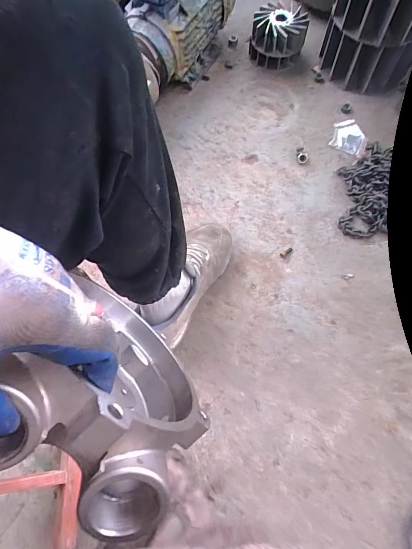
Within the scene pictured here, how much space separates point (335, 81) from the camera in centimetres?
91.4

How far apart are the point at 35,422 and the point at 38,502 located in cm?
51.7

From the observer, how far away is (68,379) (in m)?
0.21

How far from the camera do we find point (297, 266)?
725mm

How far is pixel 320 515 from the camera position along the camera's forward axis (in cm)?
56.2

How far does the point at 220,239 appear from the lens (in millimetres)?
694

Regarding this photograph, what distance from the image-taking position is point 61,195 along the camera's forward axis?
0.827 ft

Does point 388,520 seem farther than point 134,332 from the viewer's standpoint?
Yes

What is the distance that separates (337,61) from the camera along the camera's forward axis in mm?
873

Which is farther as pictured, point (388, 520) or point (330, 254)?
point (330, 254)

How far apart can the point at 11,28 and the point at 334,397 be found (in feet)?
2.19

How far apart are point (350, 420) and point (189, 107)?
2.718 feet

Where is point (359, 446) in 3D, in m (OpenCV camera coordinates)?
(0.271, 0.304, 0.593)

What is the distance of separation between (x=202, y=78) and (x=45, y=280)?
0.93 m

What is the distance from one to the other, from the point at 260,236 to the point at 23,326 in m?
0.64

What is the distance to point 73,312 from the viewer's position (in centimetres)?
18.4

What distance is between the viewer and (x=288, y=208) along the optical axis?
2.563 feet

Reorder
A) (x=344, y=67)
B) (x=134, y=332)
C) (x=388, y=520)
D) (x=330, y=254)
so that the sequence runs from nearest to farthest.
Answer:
(x=134, y=332) → (x=388, y=520) → (x=330, y=254) → (x=344, y=67)

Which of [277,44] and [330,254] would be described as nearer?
[330,254]

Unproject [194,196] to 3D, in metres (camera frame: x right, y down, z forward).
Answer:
(-0.027, -0.185, 0.797)

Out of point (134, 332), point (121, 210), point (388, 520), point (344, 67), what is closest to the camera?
point (121, 210)

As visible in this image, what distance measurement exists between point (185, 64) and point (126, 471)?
91.3 cm

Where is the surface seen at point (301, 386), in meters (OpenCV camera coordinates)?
(0.182, 0.213, 0.635)
